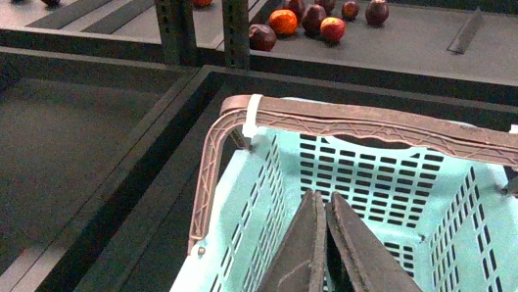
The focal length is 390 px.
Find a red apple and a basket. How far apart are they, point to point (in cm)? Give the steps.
Red apple: pixel (333, 26), depth ≈ 117.3 cm
Basket: pixel (436, 206), depth ≈ 53.4 cm
Offset across the image ≈ 40.3 cm
Depth offset = 117.3 - 53.4 = 63.9 cm
Distance = √(offset across the image² + depth offset²) = √(40.3² + 63.9²) = 75.5 cm
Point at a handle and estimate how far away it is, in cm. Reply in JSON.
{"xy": [459, 140], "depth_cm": 28.4}
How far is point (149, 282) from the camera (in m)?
0.496
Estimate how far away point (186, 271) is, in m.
0.313
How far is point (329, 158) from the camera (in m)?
0.550
